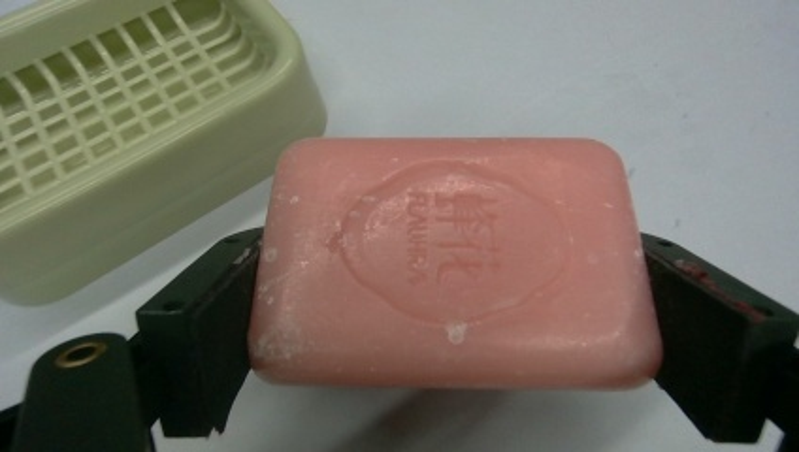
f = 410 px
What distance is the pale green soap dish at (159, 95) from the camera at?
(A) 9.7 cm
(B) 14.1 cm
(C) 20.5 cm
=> (B)
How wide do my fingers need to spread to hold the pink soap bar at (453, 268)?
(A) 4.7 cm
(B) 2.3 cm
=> (A)
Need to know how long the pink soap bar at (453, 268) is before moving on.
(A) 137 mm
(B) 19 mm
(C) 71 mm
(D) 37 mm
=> (C)
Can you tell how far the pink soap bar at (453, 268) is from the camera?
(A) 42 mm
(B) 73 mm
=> (B)
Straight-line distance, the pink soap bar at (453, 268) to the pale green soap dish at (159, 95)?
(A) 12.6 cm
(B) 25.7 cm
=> (A)
